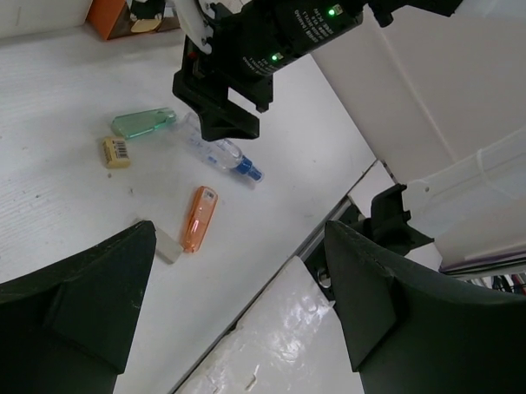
> If you stood beside the camera facing the same way as the lens, which side is the yellowish eraser at (115, 153) on, left or right?
left
> From the camera's view, to catch the orange highlighter at (205, 202) before it topples sideways into the yellowish eraser at (115, 153), put the support on its left or right side?
left
> Which gripper side, right or left, should face away from the orange highlighter at (205, 202) for a sideways push, as the camera sees it?
right
